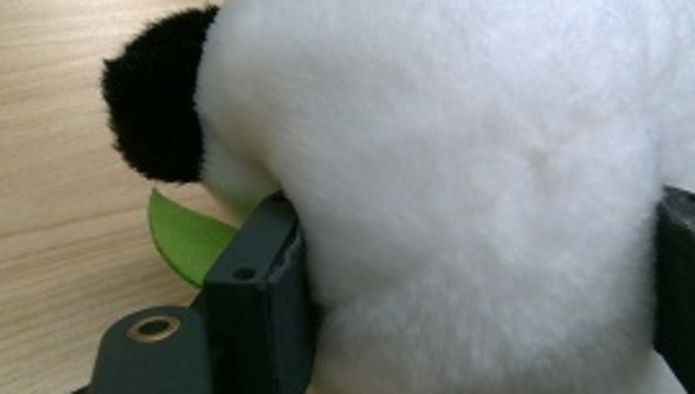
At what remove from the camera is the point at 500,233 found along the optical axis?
0.087m

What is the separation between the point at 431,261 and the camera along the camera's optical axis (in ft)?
0.293

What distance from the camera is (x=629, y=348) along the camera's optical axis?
0.089 metres

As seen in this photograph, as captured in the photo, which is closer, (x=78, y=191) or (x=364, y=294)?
(x=364, y=294)

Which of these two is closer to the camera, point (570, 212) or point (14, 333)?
point (570, 212)

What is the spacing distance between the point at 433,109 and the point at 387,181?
14 millimetres

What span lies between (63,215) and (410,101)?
0.397 feet

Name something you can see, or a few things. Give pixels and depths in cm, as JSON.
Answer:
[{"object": "green tag", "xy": [186, 240], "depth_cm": 13.1}]

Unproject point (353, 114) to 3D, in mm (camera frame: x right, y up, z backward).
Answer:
(1, 13, -91)

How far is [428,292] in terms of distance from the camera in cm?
9.0

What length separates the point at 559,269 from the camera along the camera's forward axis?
0.087 meters

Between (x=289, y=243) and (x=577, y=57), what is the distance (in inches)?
2.09

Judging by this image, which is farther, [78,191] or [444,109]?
[78,191]

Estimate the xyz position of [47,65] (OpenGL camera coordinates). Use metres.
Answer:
(-0.097, 0.043, -0.199)

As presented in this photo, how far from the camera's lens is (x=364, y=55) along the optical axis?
0.295ft

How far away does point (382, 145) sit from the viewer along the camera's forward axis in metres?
0.090

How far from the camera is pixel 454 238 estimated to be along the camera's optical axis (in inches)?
3.46

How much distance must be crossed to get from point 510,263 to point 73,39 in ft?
0.601
